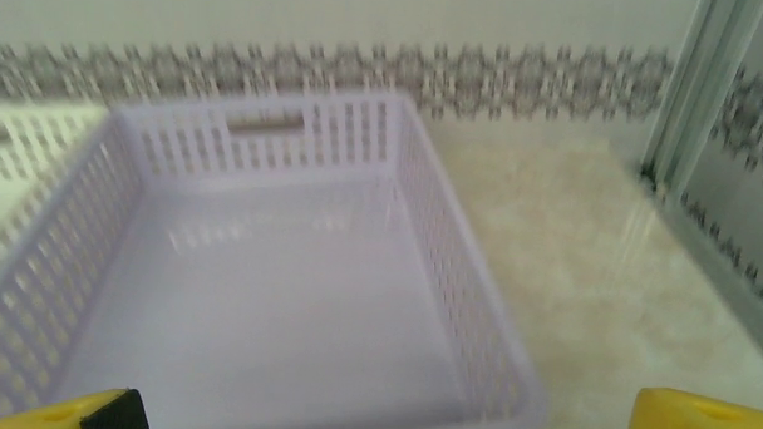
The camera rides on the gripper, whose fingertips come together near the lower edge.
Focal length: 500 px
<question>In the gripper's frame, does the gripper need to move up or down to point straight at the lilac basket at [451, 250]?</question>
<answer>Move down.</answer>
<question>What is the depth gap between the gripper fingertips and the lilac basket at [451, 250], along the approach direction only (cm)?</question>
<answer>19.6 cm or so.</answer>
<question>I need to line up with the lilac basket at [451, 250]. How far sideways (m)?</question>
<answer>I'd say 0.040 m right.</answer>
